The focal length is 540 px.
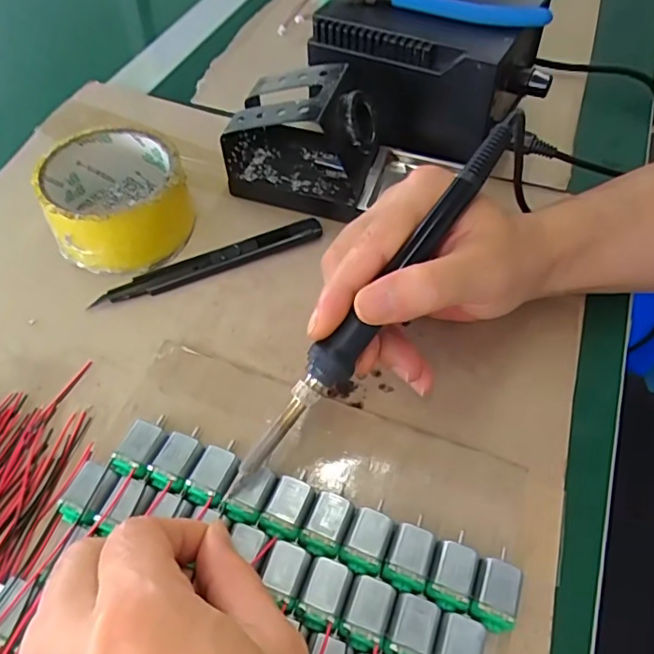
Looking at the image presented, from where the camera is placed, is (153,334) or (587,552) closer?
(587,552)

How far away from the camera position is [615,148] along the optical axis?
0.437 meters

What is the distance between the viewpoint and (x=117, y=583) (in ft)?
0.514

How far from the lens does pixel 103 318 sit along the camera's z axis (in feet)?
1.043

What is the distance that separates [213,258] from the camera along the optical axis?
13.31 inches

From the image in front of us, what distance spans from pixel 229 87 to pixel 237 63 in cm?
2.2

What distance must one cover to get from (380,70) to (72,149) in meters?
0.210

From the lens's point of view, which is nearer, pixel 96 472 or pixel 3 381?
pixel 96 472

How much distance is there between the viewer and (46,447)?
274mm

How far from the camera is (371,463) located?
0.901 ft

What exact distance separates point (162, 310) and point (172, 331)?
16mm

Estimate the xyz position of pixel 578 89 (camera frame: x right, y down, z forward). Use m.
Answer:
(0.214, -0.202, 0.460)

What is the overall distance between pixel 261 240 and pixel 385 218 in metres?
0.120

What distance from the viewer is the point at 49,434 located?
0.910 feet

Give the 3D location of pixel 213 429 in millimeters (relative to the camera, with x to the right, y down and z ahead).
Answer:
(-59, 53, 282)

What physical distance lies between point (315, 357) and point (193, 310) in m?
0.114

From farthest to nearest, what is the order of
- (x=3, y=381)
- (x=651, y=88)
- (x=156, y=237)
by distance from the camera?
1. (x=651, y=88)
2. (x=156, y=237)
3. (x=3, y=381)

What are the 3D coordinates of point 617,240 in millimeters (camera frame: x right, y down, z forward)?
(156, -47, 292)

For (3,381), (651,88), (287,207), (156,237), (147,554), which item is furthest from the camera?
(651,88)

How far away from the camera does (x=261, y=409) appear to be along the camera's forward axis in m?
0.289

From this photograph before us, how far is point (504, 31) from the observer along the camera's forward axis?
1.146 feet

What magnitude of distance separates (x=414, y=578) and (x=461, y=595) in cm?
2.0

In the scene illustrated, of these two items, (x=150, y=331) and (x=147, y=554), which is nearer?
(x=147, y=554)
